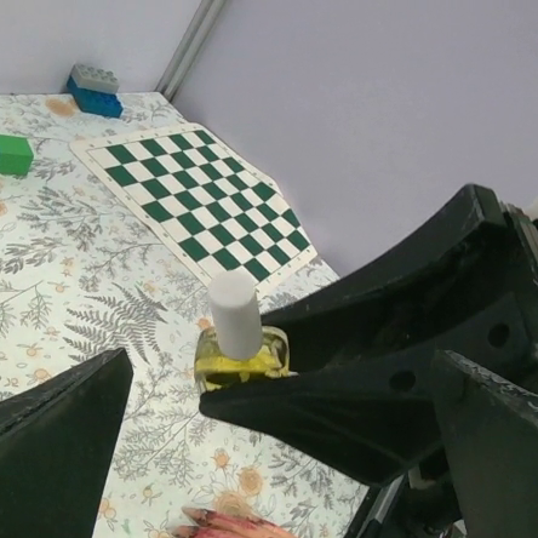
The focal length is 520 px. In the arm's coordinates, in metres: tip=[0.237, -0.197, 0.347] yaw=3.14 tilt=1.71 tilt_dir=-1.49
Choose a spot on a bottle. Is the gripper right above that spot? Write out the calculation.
Bottle: at (240, 348)
Going straight down, the gripper lands: below the picture
Offset right in the picture ≈ -0.001 m
Offset up in the picture ≈ 0.023 m
Picture right, in the arm's axes = (cos(yaw), sin(yaw)) = (cos(3.14), sin(3.14)) = (-1.000, 0.002)
Picture up, in the arm's axes = (-sin(yaw), cos(yaw)) = (-0.002, -1.000)
Move = offset right × picture right + offset up × picture up = -0.001 × (-1.000, 0.002) + 0.023 × (-0.002, -1.000) = (0.001, -0.023) m
Goal = tip + move = (0.237, -0.197) + (0.001, -0.023) = (0.238, -0.220) m
Length of the move = √(0.001² + (-0.023)²) = 0.023 m
Lined up (within 0.02 m)? 0.023 ≥ 0.02, so no
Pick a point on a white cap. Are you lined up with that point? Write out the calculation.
White cap: at (233, 285)
Going straight down, the gripper lands: below the picture
Offset right in the picture ≈ -0.015 m
Offset up in the picture ≈ 0.027 m
Picture right, in the arm's axes = (cos(yaw), sin(yaw)) = (cos(3.14), sin(3.14)) = (-1.000, 0.002)
Picture up, in the arm's axes = (-sin(yaw), cos(yaw)) = (-0.002, -1.000)
Move = offset right × picture right + offset up × picture up = -0.015 × (-1.000, 0.002) + 0.027 × (-0.002, -1.000) = (0.015, -0.027) m
Goal = tip + move = (0.237, -0.197) + (0.015, -0.027) = (0.252, -0.224) m
Length of the move = √(0.015² + (-0.027)²) = 0.031 m
Lined up (within 0.02 m)? 0.031 ≥ 0.02, so no
